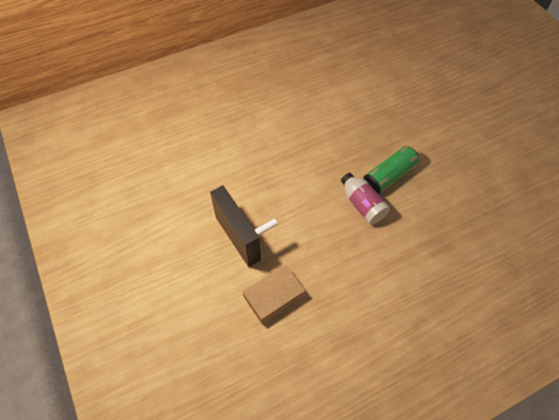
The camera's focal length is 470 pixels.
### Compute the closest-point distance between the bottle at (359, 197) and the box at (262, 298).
204 mm

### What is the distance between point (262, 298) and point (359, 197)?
301 mm

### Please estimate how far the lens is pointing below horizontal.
60°

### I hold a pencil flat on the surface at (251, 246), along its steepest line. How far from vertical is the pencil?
1°

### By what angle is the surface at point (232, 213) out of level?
0°

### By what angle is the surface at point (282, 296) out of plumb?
90°

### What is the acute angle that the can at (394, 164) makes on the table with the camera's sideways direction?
39°

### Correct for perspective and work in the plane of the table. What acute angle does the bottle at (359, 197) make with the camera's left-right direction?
57°

